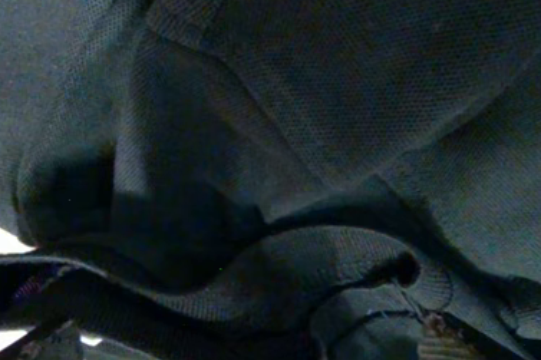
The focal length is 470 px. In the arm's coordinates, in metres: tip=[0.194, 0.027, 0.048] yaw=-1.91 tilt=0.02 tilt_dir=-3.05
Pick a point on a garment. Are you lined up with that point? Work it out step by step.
Garment: at (336, 125)
Where the gripper would land: (247, 252)
Error right in the picture ≈ 0.019 m
Error up in the picture ≈ 0.037 m
Picture right, in the arm's axes = (cos(yaw), sin(yaw)) = (cos(-1.91), sin(-1.91)) = (-0.333, -0.943)
Picture up, in the arm's axes = (-sin(yaw), cos(yaw)) = (0.943, -0.333)
Move = error right × picture right + error up × picture up = 0.019 × (-0.333, -0.943) + 0.037 × (0.943, -0.333) = (0.029, -0.030) m
Target = tip + move = (0.194, 0.027) + (0.029, -0.030) = (0.223, -0.003) m
Distance to move = √(0.029² + (-0.030)²) = 0.042 m
Lined up (within 0.02 m)? 0.042 ≥ 0.02, so no
